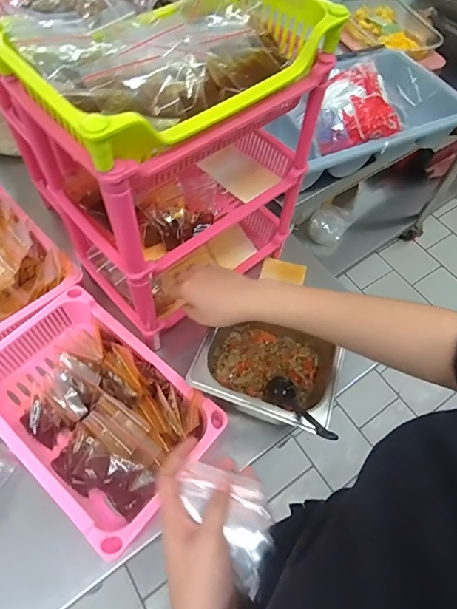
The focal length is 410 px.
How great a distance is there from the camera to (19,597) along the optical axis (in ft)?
1.592

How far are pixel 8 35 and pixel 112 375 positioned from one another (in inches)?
15.41

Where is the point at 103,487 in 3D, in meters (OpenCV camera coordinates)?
(-0.151, 0.219, 0.518)

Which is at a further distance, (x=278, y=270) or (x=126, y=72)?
(x=278, y=270)

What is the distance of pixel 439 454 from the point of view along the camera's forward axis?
0.276m

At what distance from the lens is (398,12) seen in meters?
1.179

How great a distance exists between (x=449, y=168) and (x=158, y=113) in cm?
179.0

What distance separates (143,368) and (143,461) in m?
0.118

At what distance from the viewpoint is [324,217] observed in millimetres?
1590

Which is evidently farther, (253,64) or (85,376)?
(85,376)

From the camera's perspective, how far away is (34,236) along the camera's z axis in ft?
2.212

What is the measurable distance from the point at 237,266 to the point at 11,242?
0.365 m

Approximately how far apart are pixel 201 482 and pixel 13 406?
330 mm

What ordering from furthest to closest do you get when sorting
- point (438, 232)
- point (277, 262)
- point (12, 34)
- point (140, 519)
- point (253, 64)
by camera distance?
point (438, 232) > point (277, 262) > point (140, 519) > point (253, 64) > point (12, 34)

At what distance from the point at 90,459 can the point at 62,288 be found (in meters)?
0.248

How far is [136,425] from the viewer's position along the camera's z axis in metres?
0.505

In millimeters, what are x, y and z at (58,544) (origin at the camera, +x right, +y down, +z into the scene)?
(-202, 285, 517)

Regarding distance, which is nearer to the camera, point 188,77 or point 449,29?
point 188,77

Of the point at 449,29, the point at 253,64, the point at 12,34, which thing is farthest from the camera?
the point at 449,29

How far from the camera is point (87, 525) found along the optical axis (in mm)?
477

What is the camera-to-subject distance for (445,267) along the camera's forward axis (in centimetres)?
187.3

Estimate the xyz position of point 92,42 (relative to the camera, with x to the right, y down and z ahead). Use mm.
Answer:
(-131, -251, 378)

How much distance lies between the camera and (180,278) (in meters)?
0.546
